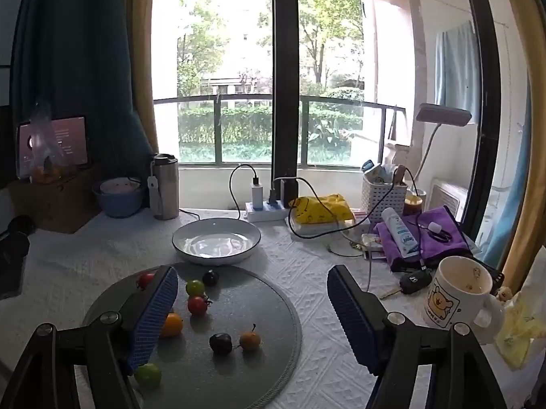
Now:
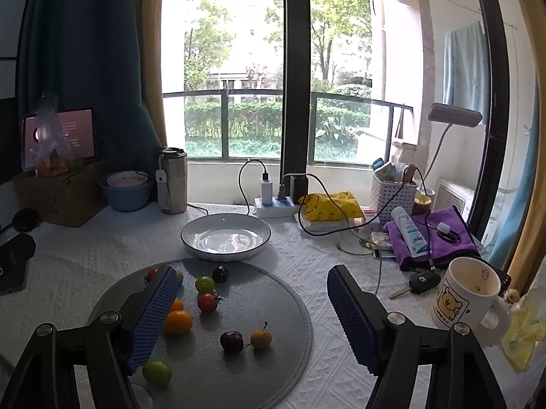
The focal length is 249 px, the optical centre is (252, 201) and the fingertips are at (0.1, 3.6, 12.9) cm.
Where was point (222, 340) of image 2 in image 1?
[211, 342]
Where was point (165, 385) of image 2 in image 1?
[156, 386]
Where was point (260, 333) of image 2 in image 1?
[249, 335]
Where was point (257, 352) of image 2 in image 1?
[246, 353]
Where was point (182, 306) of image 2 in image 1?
[173, 309]
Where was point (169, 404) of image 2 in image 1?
[159, 405]
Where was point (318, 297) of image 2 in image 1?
[308, 299]
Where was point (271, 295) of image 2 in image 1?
[260, 298]
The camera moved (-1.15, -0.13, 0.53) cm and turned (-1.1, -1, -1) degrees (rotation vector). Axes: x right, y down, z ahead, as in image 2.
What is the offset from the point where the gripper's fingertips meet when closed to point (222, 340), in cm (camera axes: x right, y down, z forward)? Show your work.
In image 1: (211, 342)
Lens distortion: too large to triangulate
Estimated depth: about 25.4 cm
Right of the camera: about -3.4 cm
Down from the camera: about 16.2 cm
Offset = (right, down, depth) - fingertips = (-3.4, 16.2, 25.4) - (0.1, 3.6, 12.9) = (-3.5, 12.6, 12.5) cm
Would closing now pinch that exact spot? no
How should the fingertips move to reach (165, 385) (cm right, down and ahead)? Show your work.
In image 1: (156, 386)
Lens distortion: too large to triangulate
Estimated depth: about 19.6 cm
Right of the camera: about -9.1 cm
Down from the camera: about 19.4 cm
Offset = (right, down, depth) - fingertips = (-9.1, 19.4, 19.6) - (0.1, 3.6, 12.9) = (-9.2, 15.8, 6.7) cm
Would closing now pinch that exact spot? no
